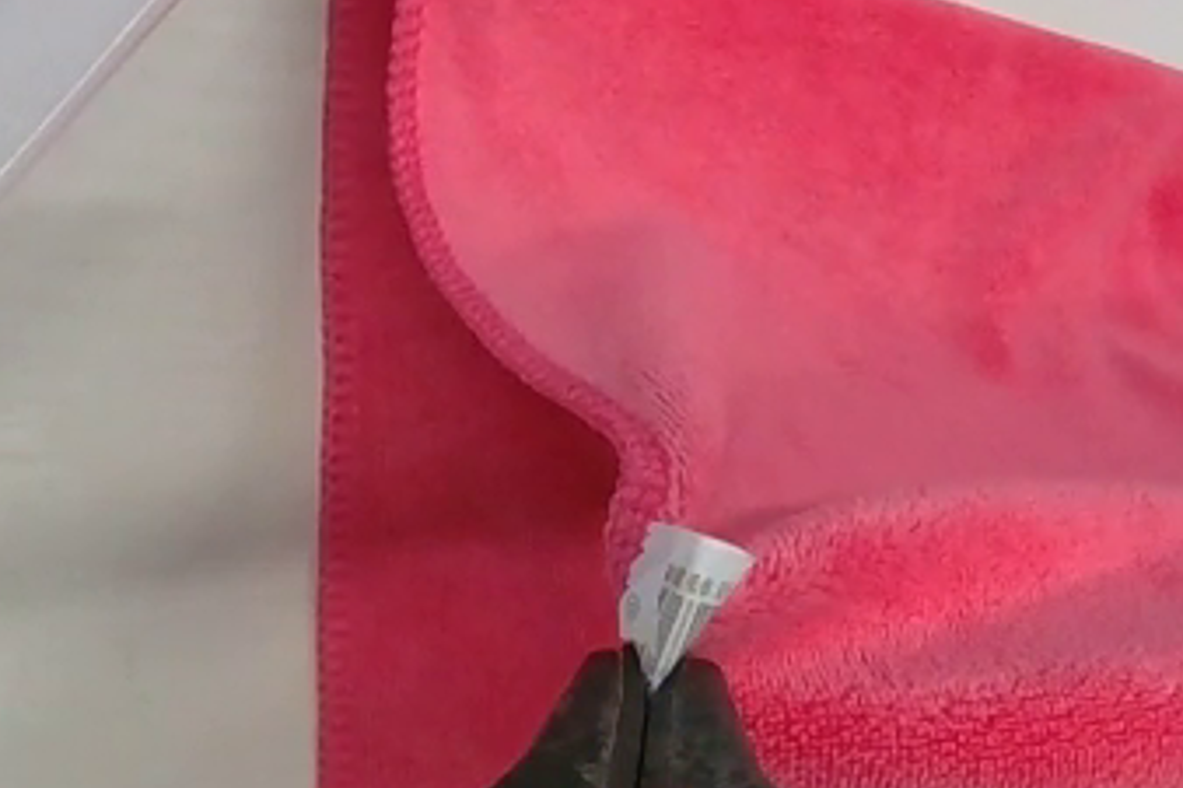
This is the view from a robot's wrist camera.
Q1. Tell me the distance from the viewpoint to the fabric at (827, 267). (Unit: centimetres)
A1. approx. 30.7 centimetres

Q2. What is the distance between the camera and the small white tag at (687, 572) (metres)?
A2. approx. 0.140 metres

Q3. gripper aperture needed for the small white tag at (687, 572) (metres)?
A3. approx. 0.013 metres

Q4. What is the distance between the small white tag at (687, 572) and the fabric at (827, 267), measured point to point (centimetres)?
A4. approx. 18.0 centimetres

